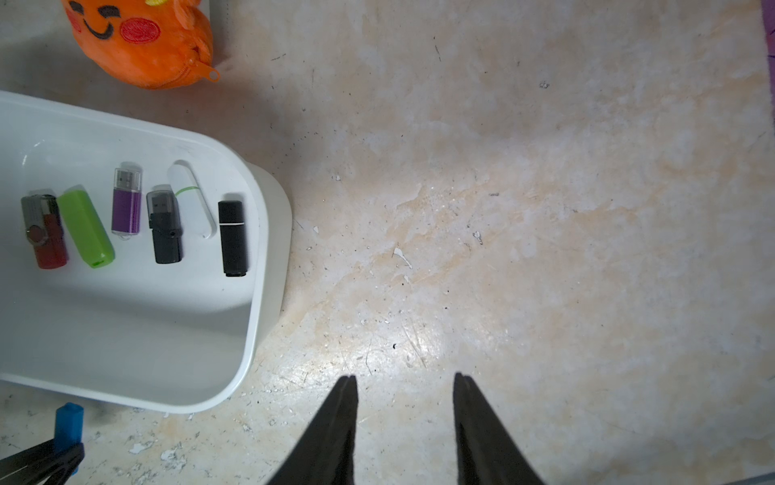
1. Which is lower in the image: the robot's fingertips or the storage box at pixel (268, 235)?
the robot's fingertips
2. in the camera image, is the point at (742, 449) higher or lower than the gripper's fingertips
lower
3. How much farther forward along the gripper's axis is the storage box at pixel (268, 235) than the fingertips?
7.9 cm
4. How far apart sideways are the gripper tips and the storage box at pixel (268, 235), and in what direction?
left by 7.4 cm
